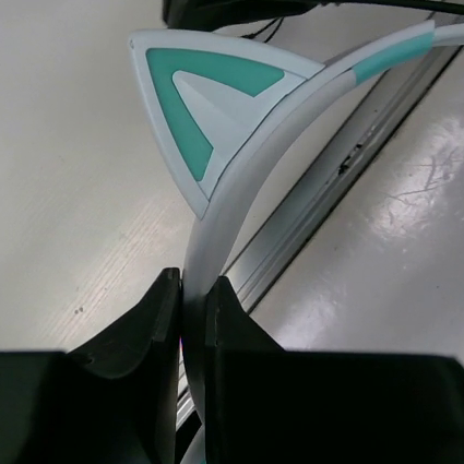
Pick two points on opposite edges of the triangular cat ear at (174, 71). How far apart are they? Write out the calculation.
Real size ≈ 4.1 cm
Edge pixels: (131, 36), (251, 133)
Apparent size = √((251 - 131)² + (133 - 36)²) = 154 px
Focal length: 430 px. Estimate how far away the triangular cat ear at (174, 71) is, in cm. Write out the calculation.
Depth = focal length × real size / apparent size = 430 × 4.1 / 154 = 11.4 cm
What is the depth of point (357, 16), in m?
0.394
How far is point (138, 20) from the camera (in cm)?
39.5
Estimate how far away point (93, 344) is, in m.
0.086
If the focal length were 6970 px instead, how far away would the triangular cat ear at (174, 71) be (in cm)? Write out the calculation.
Depth = focal length × real size / apparent size = 6970 × 4.1 / 154 = 185.6 cm
